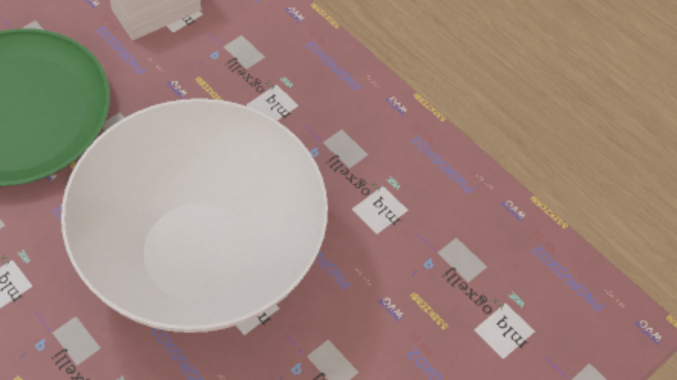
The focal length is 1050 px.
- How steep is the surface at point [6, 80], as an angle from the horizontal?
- 0 deg
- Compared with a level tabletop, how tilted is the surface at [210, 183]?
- 43 deg
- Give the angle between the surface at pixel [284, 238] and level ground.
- 47 deg
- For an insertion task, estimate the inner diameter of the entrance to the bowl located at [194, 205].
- 0.215 m
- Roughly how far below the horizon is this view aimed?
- 58 deg
